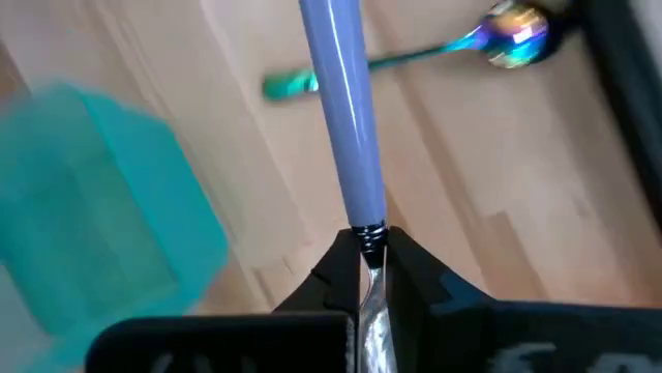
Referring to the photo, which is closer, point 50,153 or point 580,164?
point 580,164

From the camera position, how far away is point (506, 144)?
199 millimetres

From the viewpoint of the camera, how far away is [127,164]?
0.230m

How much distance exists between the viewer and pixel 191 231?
0.757 ft

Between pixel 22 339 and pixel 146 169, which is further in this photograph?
pixel 22 339

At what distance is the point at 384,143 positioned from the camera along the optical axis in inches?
8.18

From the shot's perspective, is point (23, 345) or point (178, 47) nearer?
point (178, 47)

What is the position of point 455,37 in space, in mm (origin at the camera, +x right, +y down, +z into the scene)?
(69, -87, 195)

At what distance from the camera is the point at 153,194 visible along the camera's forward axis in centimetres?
23.0

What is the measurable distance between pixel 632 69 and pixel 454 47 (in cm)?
9.0

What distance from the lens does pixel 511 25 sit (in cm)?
18.3

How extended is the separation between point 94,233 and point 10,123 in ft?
0.321

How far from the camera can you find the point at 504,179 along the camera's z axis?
0.202 m

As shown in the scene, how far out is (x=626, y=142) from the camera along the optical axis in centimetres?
18.6

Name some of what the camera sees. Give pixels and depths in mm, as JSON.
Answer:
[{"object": "teal-handled spoon", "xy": [403, 60], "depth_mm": 200}, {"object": "purple-handled spoon", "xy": [345, 124], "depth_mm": 83}]

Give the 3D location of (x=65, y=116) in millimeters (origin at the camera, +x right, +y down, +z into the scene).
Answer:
(-190, -49, 232)

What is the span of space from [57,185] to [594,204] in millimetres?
357

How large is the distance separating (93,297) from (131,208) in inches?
3.06
